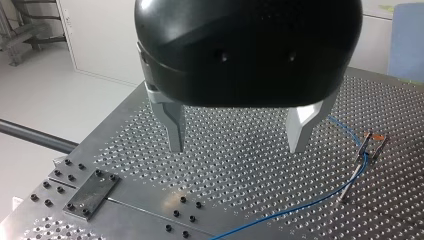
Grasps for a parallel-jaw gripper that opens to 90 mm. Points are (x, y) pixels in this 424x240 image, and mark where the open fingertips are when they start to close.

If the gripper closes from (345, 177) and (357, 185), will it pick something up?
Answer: Yes

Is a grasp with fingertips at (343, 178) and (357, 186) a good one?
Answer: Yes

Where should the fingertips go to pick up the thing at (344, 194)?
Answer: [[344, 178], [357, 186]]

